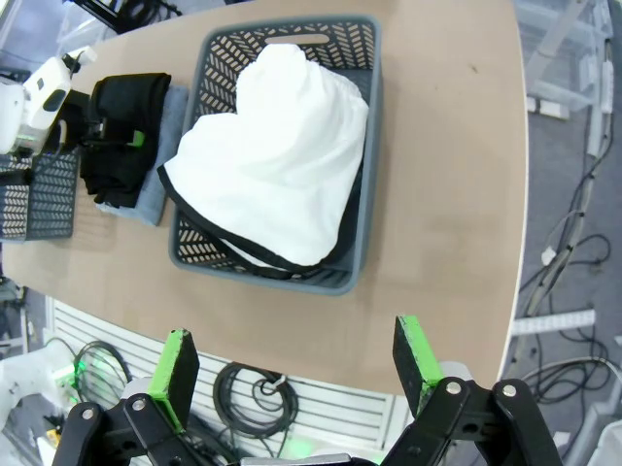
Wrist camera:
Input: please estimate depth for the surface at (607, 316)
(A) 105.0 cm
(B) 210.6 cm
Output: (A) 105.0 cm
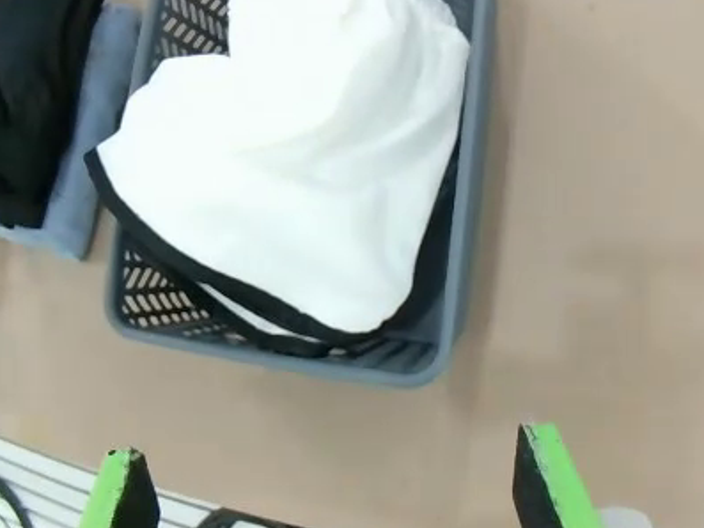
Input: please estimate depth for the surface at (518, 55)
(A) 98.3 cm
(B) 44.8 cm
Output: (B) 44.8 cm
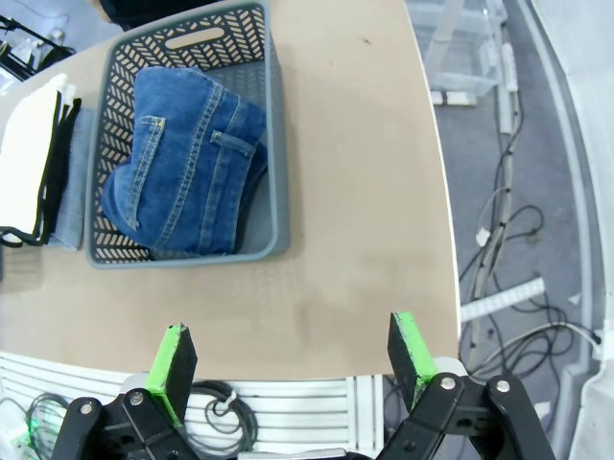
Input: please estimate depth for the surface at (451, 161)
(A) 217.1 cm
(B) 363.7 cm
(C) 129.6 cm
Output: (C) 129.6 cm
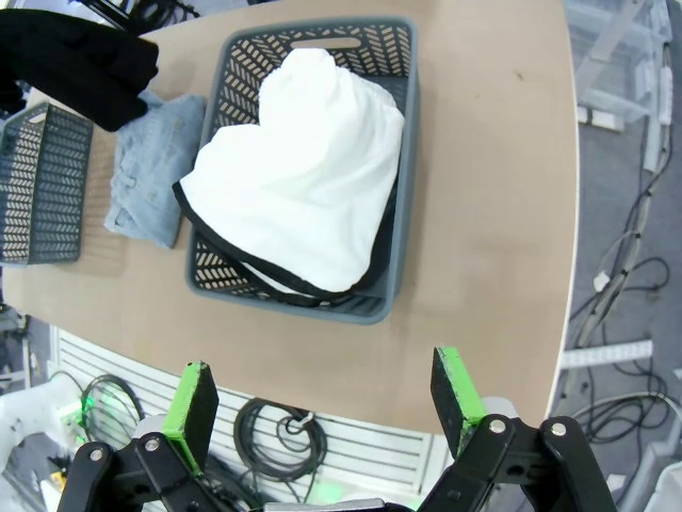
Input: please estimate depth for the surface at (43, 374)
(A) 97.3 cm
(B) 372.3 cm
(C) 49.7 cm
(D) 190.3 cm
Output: (D) 190.3 cm
